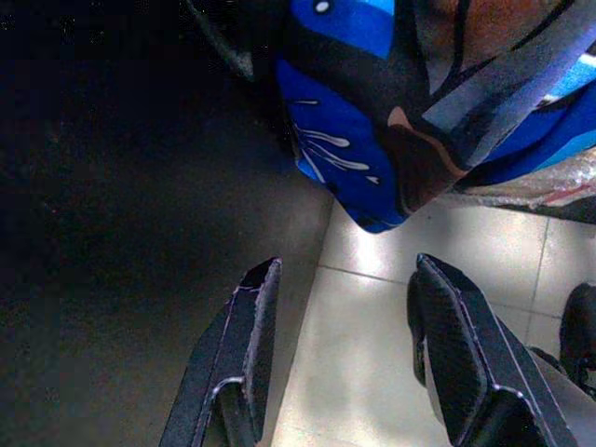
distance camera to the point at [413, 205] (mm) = 237
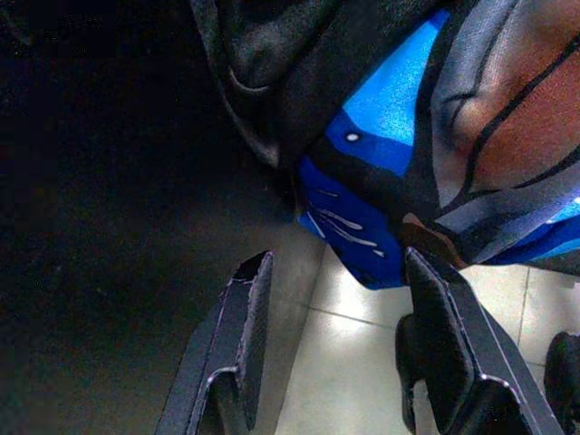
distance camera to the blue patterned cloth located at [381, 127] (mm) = 152
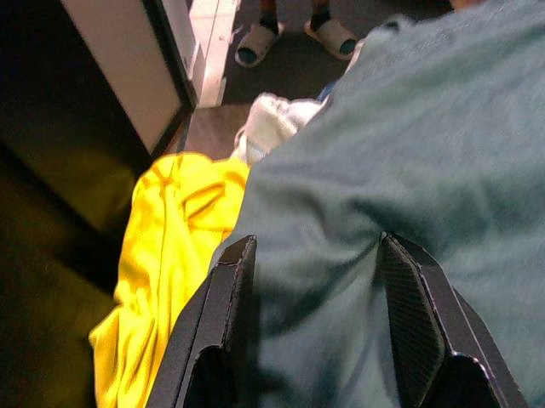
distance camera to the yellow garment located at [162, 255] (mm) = 199
